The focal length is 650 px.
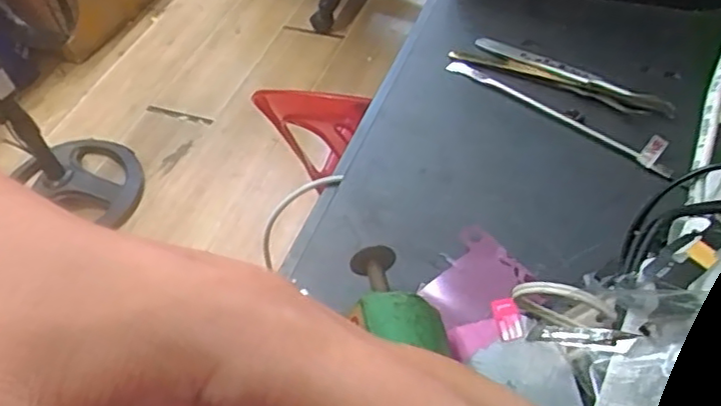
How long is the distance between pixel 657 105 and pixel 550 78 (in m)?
0.06

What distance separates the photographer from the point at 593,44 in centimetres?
40.2

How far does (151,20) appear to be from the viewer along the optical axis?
1864 millimetres

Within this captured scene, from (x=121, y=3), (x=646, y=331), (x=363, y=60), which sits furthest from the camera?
(x=121, y=3)

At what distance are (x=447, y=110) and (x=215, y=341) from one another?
0.963 ft

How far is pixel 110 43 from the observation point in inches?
71.67

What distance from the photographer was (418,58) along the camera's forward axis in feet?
1.35

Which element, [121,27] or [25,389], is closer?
[25,389]

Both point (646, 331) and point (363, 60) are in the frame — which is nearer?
point (646, 331)

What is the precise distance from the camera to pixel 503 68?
1.311 ft

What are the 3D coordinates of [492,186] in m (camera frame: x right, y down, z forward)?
(0.070, -0.009, 0.348)

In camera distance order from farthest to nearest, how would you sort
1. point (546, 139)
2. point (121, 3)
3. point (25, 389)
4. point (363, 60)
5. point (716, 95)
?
point (121, 3), point (363, 60), point (546, 139), point (716, 95), point (25, 389)

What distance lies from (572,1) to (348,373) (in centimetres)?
39.7

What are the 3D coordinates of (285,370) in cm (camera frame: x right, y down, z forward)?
(-1.2, 2.7, 10.4)

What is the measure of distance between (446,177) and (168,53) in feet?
5.07

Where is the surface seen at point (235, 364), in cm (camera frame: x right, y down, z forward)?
(-2.0, 2.6, 10.5)

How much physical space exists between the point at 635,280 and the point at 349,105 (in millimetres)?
473

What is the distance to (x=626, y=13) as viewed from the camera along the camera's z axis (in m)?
0.43

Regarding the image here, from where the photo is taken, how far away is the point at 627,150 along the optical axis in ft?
1.13

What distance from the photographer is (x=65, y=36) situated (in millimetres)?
1155

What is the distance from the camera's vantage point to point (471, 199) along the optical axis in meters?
0.35

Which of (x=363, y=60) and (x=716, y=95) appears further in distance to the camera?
(x=363, y=60)
